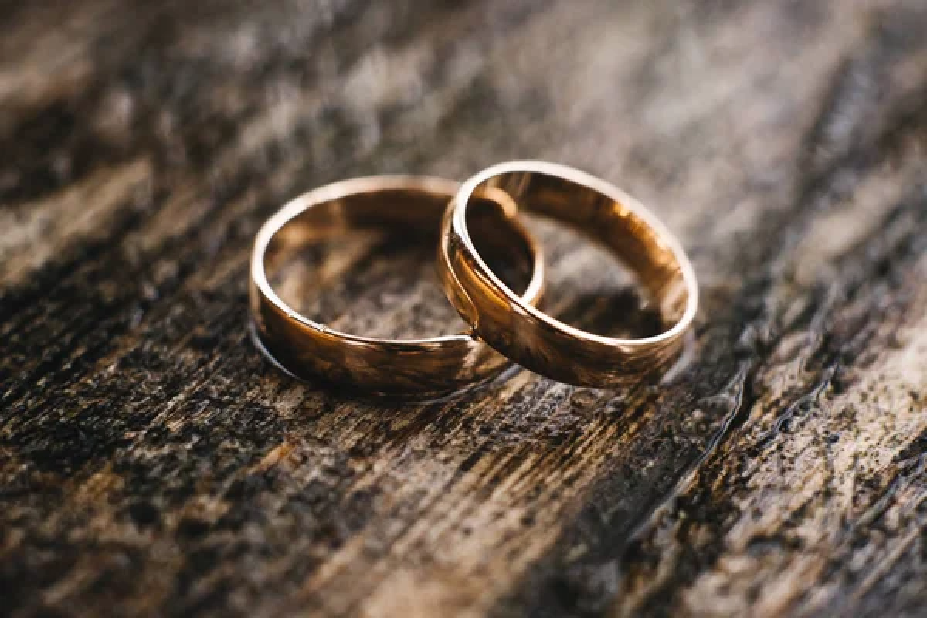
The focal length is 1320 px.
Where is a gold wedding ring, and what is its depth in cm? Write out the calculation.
Location: (380, 353)
Edges: (251, 309), (541, 260)
Apparent size = √((541 − 251)² + (309 − 260)²) = 294 px
True size ≈ 2.1 cm
Depth = focal length × true size / apparent size = 1320 × 2.1 / 294 = 9.4 cm
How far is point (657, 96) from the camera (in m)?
0.121
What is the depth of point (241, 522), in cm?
8.3
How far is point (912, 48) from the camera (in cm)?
12.8
